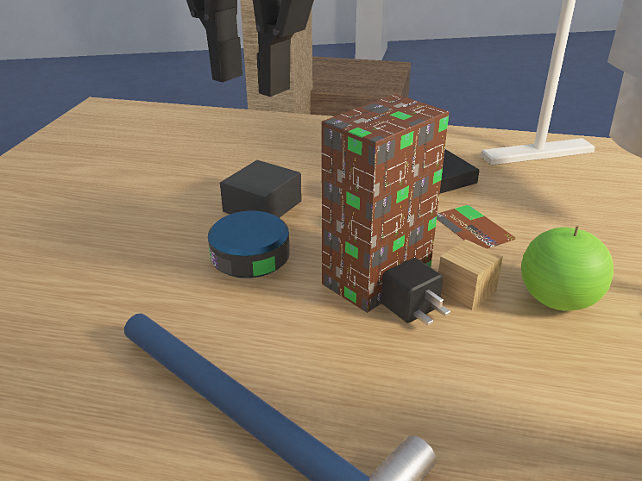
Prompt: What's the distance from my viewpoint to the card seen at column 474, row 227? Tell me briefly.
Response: I'd say 711 mm.

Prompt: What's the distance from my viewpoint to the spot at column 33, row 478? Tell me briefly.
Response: I'd say 434 mm.

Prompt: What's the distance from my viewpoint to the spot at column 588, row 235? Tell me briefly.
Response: I'd say 564 mm.

